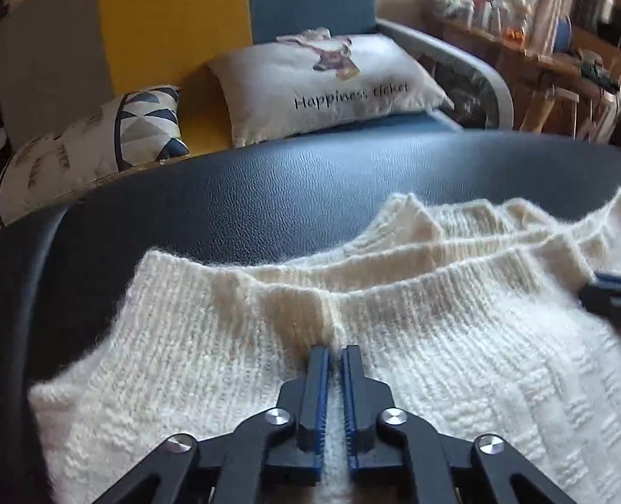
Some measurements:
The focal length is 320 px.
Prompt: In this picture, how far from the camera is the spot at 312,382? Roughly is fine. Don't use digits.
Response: nine centimetres

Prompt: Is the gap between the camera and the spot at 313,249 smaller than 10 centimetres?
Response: nope

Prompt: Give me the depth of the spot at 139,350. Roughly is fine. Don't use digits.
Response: twelve centimetres

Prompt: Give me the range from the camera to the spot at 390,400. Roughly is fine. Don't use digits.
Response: eight centimetres

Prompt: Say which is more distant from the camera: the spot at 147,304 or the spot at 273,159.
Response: the spot at 273,159

